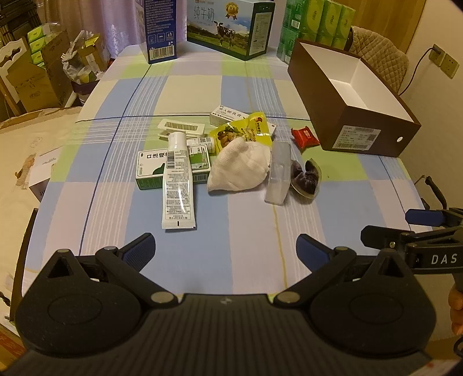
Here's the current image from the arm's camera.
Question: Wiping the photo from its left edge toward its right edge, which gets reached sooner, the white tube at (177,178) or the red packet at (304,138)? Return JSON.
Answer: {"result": "the white tube"}

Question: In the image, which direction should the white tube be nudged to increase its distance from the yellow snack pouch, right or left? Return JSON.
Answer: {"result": "left"}

